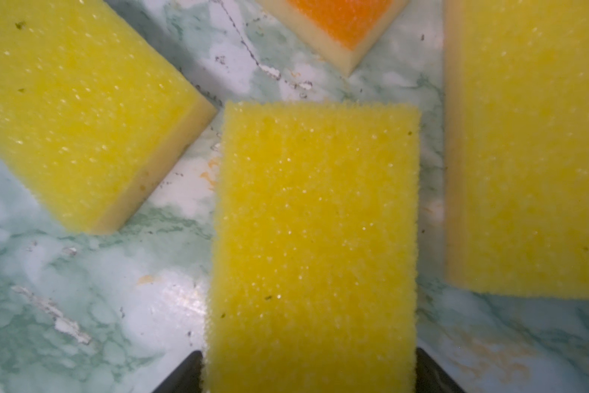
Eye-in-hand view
**You're looking through the wrist camera. How would you move to aim straight at the yellow rectangular sponge at pixel <89, 115>?
Options: right: 82 millimeters, up: 78 millimeters | left: 82 millimeters, down: 78 millimeters | right: 82 millimeters, down: 78 millimeters | left: 82 millimeters, up: 78 millimeters**
left: 82 millimeters, up: 78 millimeters

**fingertips to the yellow rectangular sponge at pixel <89, 115>, forward component along the approach axis only?
Options: 60 millimeters | 42 millimeters**
42 millimeters

